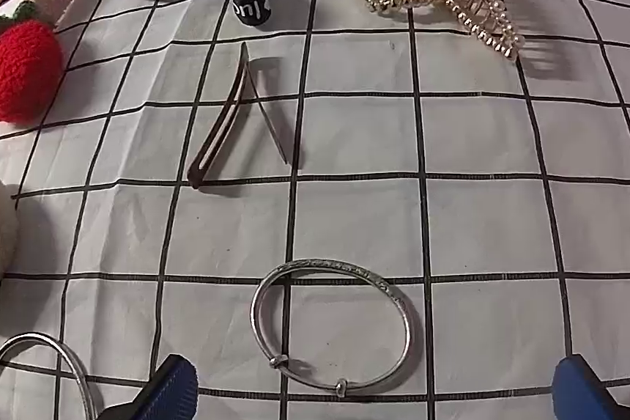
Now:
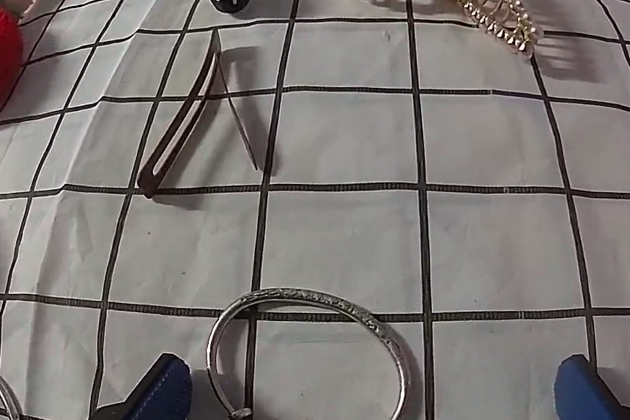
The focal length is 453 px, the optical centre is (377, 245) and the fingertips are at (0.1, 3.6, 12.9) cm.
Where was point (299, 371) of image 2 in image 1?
[325, 325]
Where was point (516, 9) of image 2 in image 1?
[501, 21]
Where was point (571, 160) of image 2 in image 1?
[548, 151]
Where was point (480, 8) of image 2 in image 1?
[473, 17]
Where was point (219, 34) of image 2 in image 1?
[246, 46]
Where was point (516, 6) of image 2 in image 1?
[502, 18]
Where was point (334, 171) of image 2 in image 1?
[351, 163]
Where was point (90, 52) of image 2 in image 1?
[128, 61]
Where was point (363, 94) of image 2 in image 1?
[373, 97]
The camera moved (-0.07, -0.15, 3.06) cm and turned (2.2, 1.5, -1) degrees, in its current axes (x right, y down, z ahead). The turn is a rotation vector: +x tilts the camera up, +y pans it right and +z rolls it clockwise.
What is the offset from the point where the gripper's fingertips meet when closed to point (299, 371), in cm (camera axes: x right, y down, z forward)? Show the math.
In image 1: (325, 325)
Lens distortion: too large to triangulate
Estimated depth ~ 11.2 cm
Right of the camera = (x - centre x) * depth / focal length = (299 - 377) * 11.2 / 453 = -1.9 cm
Down from the camera = (y - centre y) * depth / focal length = (371 - 245) * 11.2 / 453 = 3.1 cm
From the fingertips = (right, down, depth) - fingertips = (-1.9, 3.1, 11.2) - (0.1, 3.6, 12.9) = (-2.0, -0.5, -1.7) cm
Is that point where the fingertips would close? maybe
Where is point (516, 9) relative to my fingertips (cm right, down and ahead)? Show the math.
In image 1: (501, 21)
Lens distortion: large, but it mostly cancels out here
With the camera's turn undone = (501, 21) rotated by (-2.2, -1.5, 1) degrees = (490, 46)
Shift in y = 46 - 9 = 37 px
Pixels from centre = 46 - 245 = -199 px
Depth = (focal length * move down - pixels from centre * move ahead) / shift = (453 * (-0.15) - (-199) * 3.06) / 37 = (-67.95 - (-608.94)) / 37 = 540.99 / 37 = 14.6 cm
Right of the camera ~ 5.2 cm
Down from the camera ~ -8.8 cm
From the fingertips = (right, down, depth) - fingertips = (5.2, -8.8, 14.6) - (0.1, 3.6, 12.9) = (5.1, -12.4, 1.7) cm
Is that point where the fingertips would close? no
